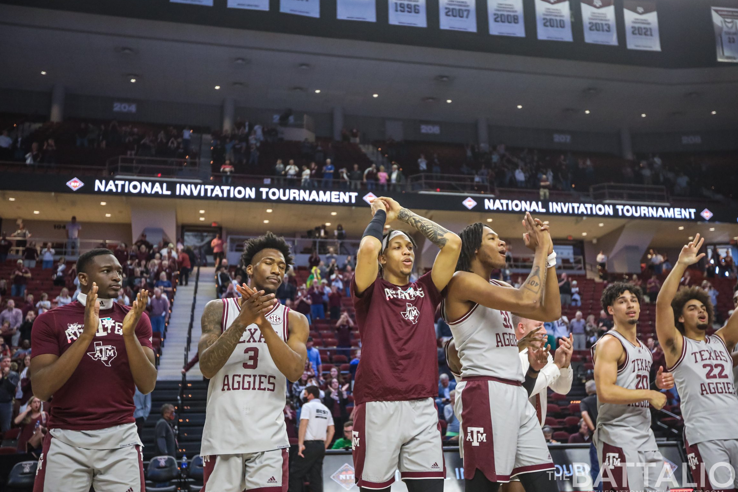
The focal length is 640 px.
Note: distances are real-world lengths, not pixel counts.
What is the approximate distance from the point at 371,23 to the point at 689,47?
13.7 meters

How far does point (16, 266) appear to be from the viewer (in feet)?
61.9

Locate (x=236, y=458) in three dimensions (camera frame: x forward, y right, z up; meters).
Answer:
(3.72, -0.77, -1.23)

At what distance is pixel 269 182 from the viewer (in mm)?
23798

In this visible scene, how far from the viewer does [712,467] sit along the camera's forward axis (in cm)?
468

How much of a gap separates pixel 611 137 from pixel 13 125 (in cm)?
2787

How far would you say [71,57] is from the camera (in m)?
25.2

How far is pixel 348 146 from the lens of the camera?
2833 cm

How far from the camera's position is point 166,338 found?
15.4 m

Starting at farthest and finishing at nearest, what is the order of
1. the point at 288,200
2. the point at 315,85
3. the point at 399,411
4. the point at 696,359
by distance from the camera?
1. the point at 315,85
2. the point at 288,200
3. the point at 696,359
4. the point at 399,411

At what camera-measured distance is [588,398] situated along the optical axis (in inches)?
412

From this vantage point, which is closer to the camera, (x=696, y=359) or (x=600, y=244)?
(x=696, y=359)

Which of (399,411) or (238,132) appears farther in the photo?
(238,132)

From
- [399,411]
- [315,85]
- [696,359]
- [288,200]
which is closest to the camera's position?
[399,411]

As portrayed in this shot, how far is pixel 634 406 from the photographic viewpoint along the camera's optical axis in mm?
4685

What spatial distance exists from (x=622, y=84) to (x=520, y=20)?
213 inches

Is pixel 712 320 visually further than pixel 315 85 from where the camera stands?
No

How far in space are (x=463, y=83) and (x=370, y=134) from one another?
5.53m

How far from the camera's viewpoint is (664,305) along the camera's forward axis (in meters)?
4.86

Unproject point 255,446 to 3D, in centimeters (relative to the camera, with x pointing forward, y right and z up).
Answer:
(370, -65, -116)

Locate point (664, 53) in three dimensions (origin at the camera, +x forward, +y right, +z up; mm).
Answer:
(26747, 12453, 8098)

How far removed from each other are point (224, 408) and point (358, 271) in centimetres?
114

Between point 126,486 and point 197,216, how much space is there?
74.7ft
